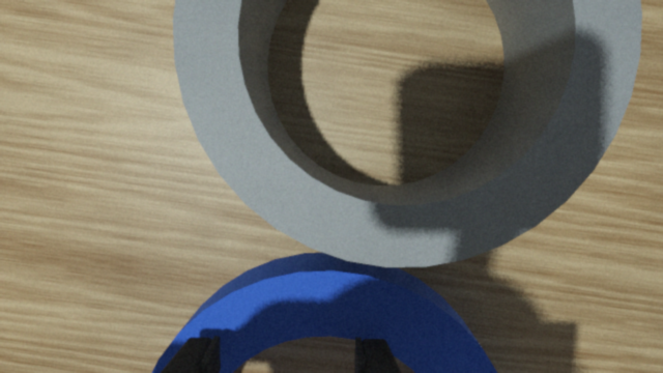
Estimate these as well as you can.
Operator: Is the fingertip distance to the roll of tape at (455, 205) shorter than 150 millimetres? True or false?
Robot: True
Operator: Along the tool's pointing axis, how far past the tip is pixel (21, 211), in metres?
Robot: 0.033 metres
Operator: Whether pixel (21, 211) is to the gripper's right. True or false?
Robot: False
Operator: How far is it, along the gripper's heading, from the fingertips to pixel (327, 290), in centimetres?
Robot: 0.5 centimetres
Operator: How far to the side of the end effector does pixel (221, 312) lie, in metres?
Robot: 0.020 metres to the left
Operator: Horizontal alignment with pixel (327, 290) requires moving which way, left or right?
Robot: Right
